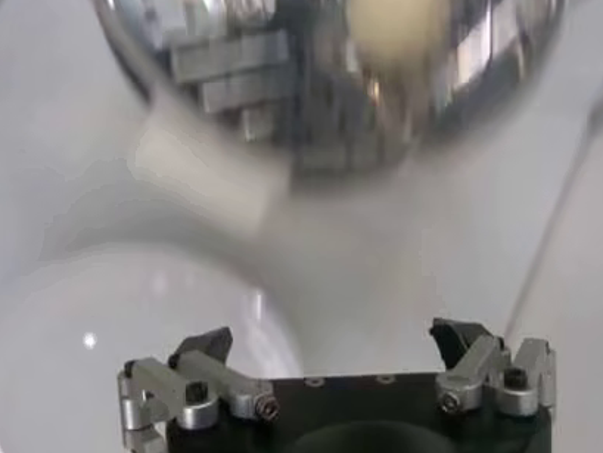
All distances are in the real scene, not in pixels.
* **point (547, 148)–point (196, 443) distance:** 50.2 cm
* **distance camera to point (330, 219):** 50.5 cm
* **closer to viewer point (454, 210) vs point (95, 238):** point (95, 238)
